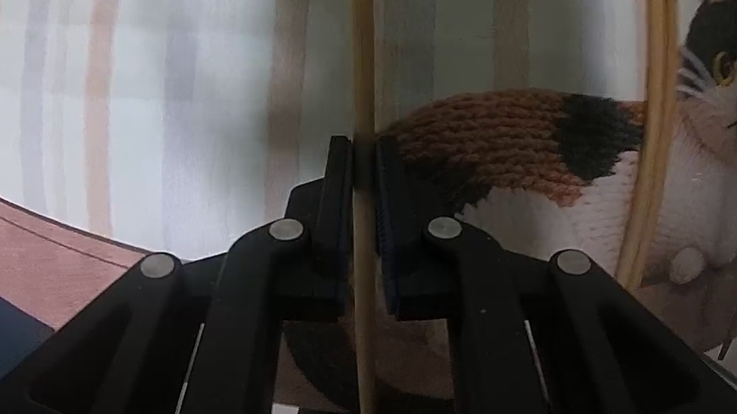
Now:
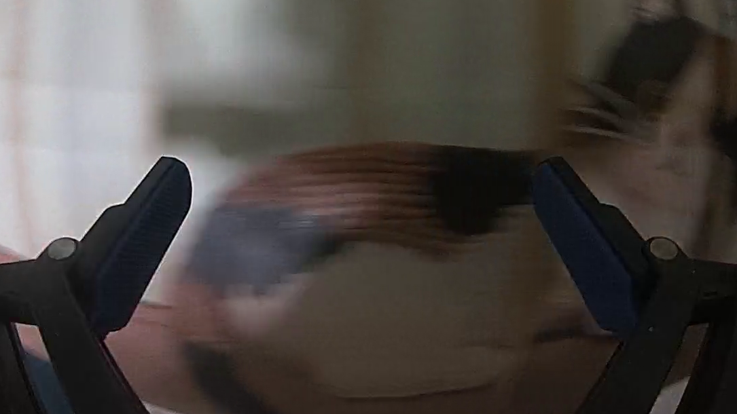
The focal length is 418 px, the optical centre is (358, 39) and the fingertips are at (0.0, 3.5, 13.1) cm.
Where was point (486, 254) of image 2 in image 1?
[603, 198]
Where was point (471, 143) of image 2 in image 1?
[591, 92]
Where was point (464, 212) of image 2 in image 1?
[586, 157]
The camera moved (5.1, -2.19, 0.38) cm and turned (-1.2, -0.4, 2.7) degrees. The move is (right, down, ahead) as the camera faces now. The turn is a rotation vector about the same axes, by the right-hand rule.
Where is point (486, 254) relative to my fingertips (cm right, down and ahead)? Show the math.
Same point in image 1: (603, 198)
Lens distortion: too large to triangulate
Depth by eye ≈ 12.9 cm
Right of the camera ≈ 4.5 cm
Down from the camera ≈ 7.6 cm
Offset = (right, down, depth) − fingertips = (4.5, 7.6, 12.9) − (0.0, 3.5, 13.1) = (4.5, 4.1, -0.2) cm
Between the fingers? no
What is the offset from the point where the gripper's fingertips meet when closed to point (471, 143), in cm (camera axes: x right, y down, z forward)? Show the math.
Same point in image 1: (591, 92)
Lens distortion: too large to triangulate
Depth by eye ≈ 13.4 cm
Right of the camera ≈ 3.8 cm
Down from the camera ≈ 3.5 cm
Offset = (right, down, depth) − fingertips = (3.8, 3.5, 13.4) − (0.0, 3.5, 13.1) = (3.8, 0.0, 0.3) cm
Between the fingers? maybe
